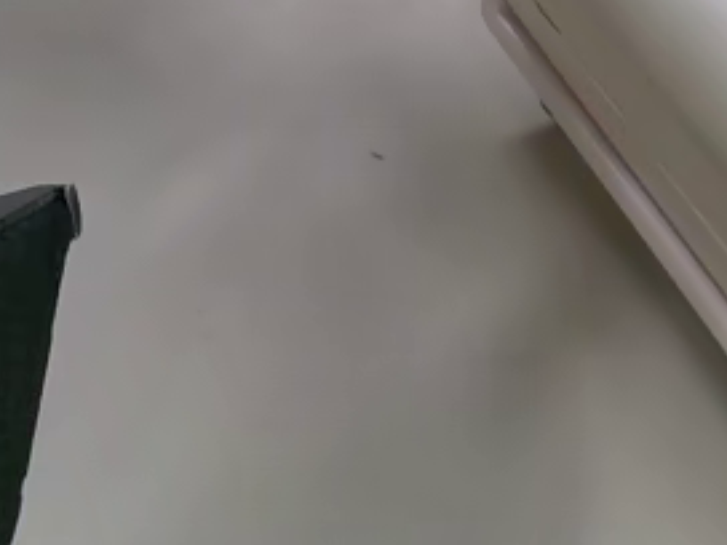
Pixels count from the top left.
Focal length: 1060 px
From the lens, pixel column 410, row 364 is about 0.24 m away.
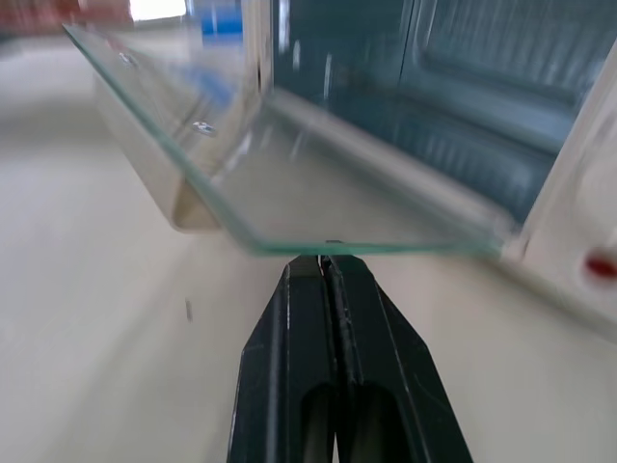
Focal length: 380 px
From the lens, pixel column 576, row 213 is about 0.16 m away.
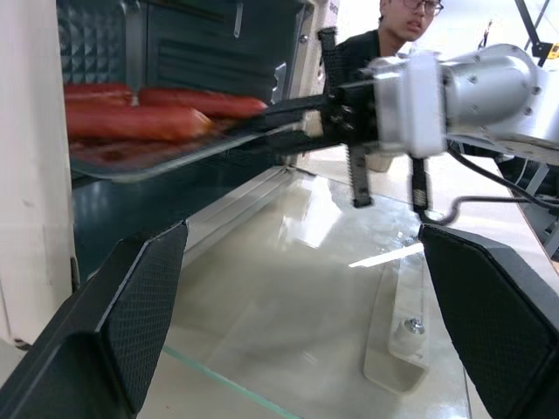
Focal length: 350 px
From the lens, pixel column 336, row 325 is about 0.22 m away.
